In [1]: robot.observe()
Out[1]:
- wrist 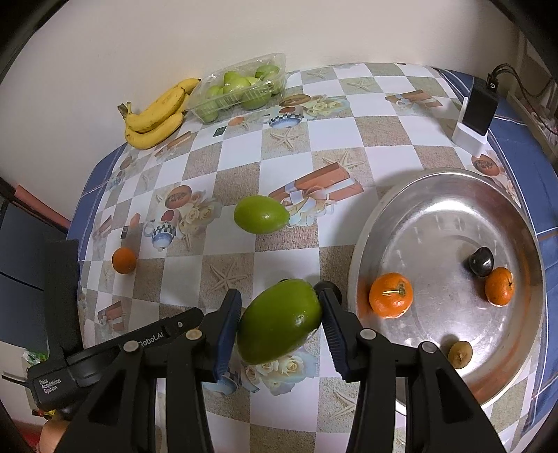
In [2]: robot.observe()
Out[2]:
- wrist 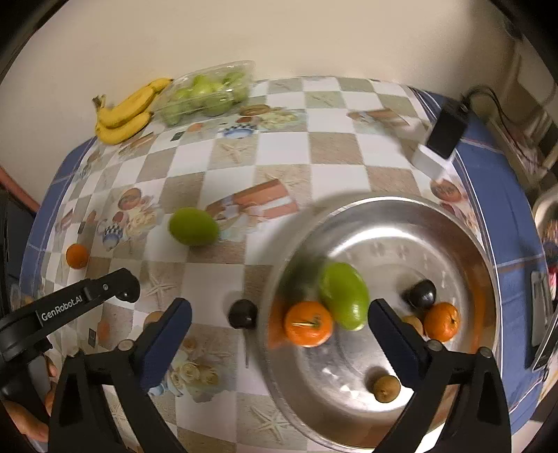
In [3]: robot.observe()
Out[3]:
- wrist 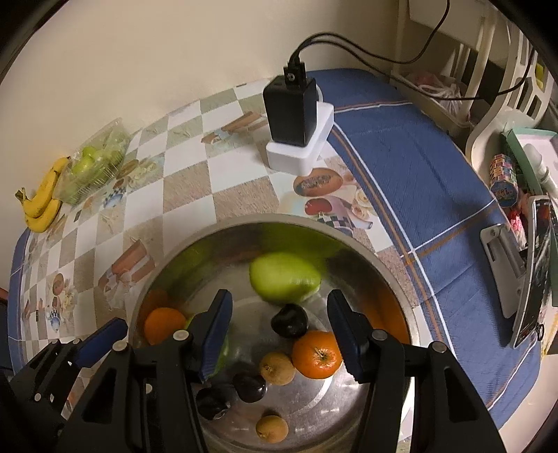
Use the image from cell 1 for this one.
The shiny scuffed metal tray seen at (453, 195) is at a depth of 6.4 in.
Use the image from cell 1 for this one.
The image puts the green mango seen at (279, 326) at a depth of 3.7 in.
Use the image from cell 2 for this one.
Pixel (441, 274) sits 6.6 in from the camera.
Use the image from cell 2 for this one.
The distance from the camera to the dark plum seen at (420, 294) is 5.9 in.
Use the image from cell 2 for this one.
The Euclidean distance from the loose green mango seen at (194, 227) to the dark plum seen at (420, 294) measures 8.4 in.
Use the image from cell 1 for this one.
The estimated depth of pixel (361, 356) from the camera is 2.7 in.
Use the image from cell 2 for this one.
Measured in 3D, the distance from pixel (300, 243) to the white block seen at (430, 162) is 7.7 in.
